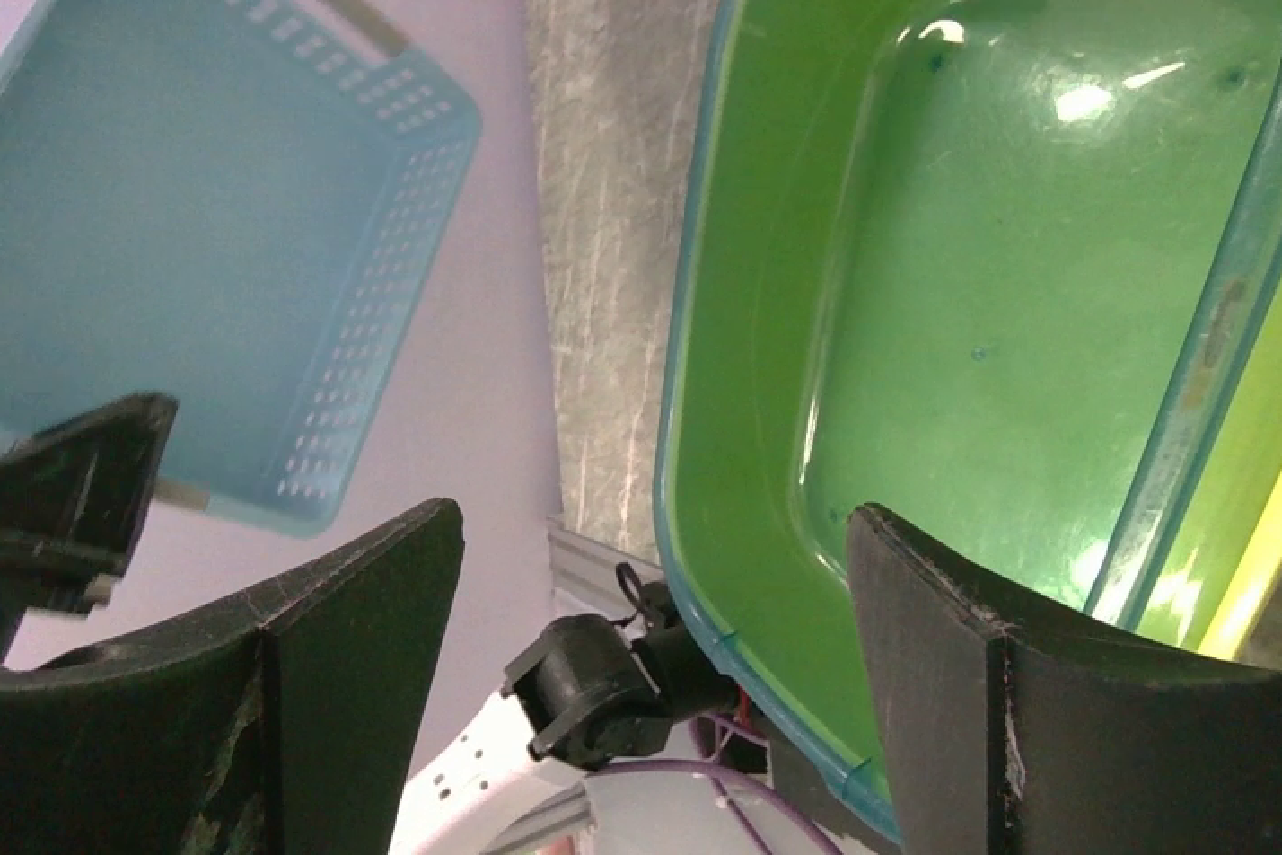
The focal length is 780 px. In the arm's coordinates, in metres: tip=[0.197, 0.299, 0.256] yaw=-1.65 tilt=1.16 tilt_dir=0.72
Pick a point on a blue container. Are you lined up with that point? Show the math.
Blue container: pixel (185, 194)
Where the gripper would land if it went straight down: (1256, 408)
Error right in the picture ≈ -0.365 m
Error up in the picture ≈ 0.090 m
Picture right, in the arm's axes = (cos(yaw), sin(yaw)) = (cos(-1.65), sin(-1.65)) = (-0.079, -0.997)
Picture up, in the arm's axes = (-sin(yaw), cos(yaw)) = (0.997, -0.079)
Move = error right * picture right + error up * picture up = -0.365 * (-0.079, -0.997) + 0.090 * (0.997, -0.079) = (0.119, 0.357) m
New position = tip + move = (0.197, 0.299) + (0.119, 0.357) = (0.316, 0.656) m
Length of the move = sqrt(0.119^2 + 0.357^2) = 0.376 m
Lined up (within 0.02 m)? 0.376 >= 0.02, so no
